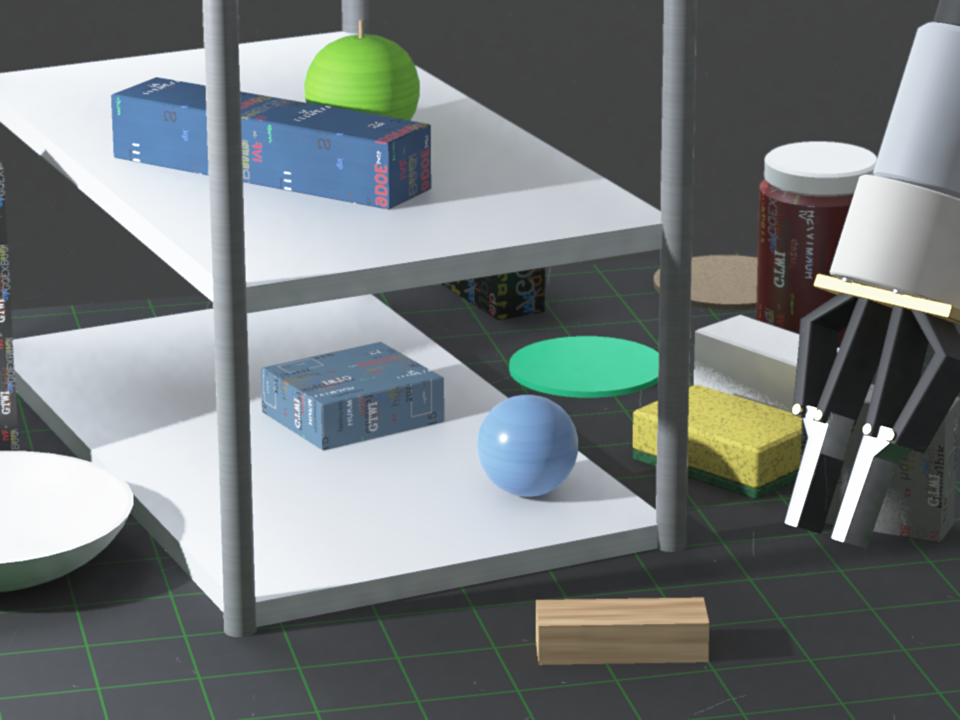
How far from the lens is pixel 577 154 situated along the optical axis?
459.3 cm

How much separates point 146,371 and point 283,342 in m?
0.10

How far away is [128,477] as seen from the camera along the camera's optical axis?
1.90m

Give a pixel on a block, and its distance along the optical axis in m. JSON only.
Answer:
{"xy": [622, 631], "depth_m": 1.695}

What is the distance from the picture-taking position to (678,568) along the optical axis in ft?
5.94

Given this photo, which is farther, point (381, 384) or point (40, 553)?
point (381, 384)

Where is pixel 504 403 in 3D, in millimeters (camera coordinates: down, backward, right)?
(24, -1856, 14)

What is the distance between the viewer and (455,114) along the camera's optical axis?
1.96 m

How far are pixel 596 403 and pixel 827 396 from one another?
51.1 centimetres

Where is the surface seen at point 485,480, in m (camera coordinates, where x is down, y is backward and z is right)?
(0.068, -1.891, 0.003)

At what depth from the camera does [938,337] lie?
4.912ft

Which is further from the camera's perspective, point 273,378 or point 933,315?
point 273,378

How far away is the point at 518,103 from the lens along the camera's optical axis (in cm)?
482.9

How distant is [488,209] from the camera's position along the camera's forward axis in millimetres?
1794

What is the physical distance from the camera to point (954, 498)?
1.86m

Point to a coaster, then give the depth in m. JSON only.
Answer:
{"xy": [585, 367], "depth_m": 2.089}

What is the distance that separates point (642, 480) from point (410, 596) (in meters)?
0.21

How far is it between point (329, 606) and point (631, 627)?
16.9 centimetres

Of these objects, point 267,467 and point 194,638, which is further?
point 267,467
